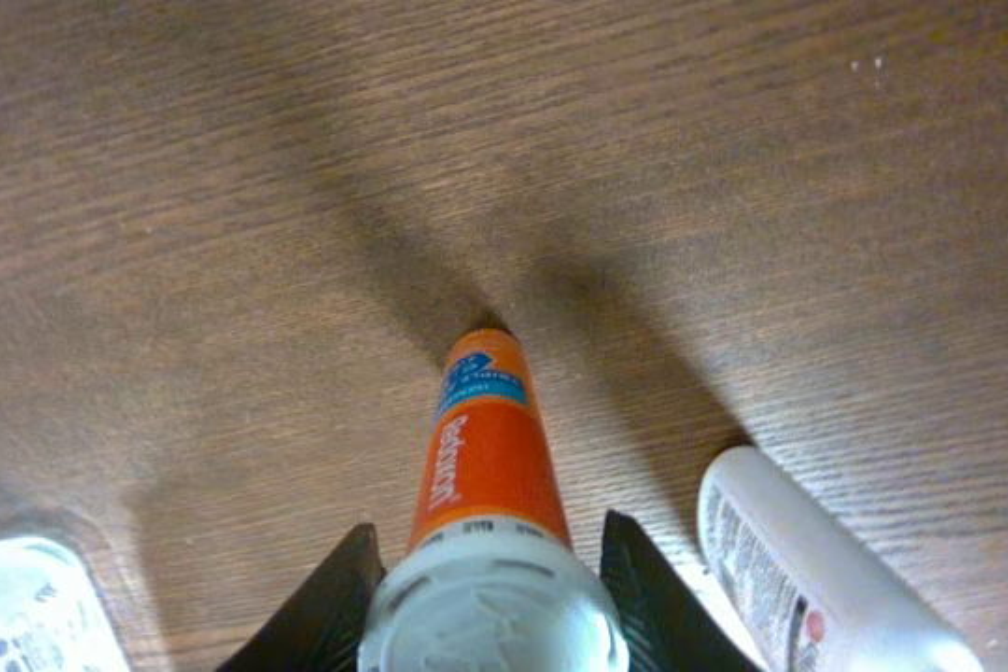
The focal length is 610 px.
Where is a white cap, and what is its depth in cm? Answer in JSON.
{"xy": [493, 605], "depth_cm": 7.3}
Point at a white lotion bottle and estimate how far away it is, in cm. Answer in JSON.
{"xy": [833, 615], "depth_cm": 13.3}
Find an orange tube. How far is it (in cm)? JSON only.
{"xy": [490, 467], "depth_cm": 10.1}
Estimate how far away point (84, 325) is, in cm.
20.8
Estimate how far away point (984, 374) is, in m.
0.20
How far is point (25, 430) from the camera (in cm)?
21.7
